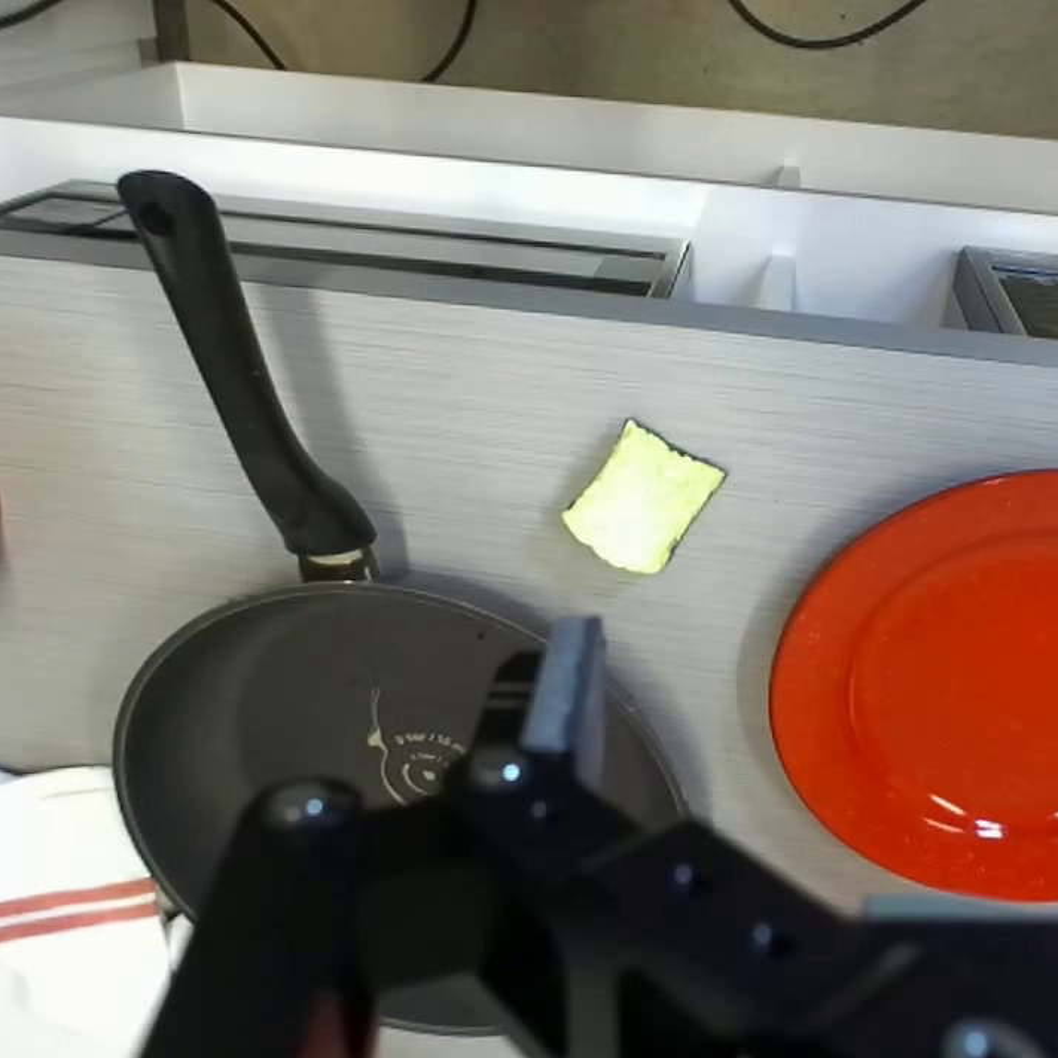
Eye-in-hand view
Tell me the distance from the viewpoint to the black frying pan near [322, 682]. 0.604 m
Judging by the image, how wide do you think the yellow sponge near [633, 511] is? 0.049 m
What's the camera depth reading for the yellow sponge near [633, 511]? 0.515 m
